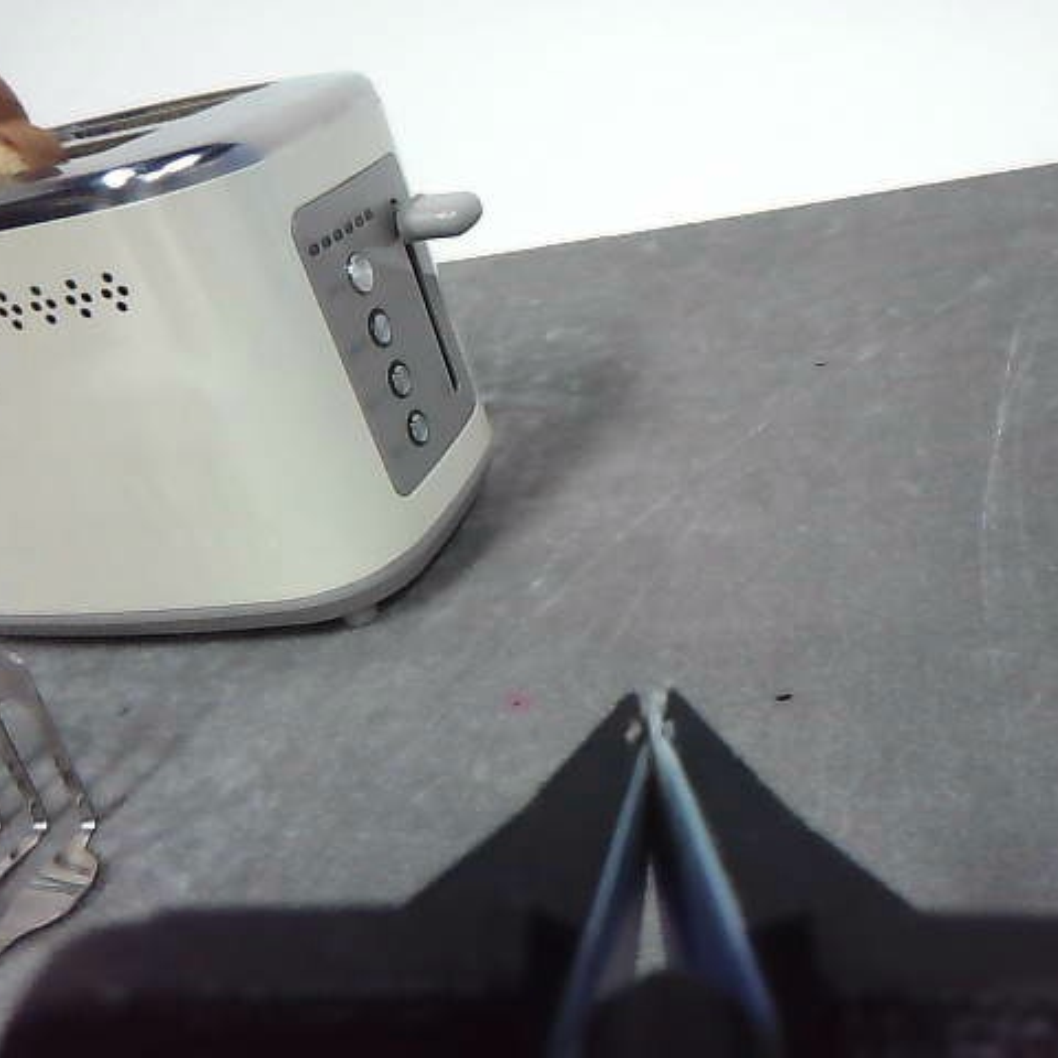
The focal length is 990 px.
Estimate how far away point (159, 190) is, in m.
0.297
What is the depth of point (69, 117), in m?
0.797
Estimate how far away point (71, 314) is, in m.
0.315
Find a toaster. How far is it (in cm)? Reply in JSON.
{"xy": [170, 400], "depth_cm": 32.8}
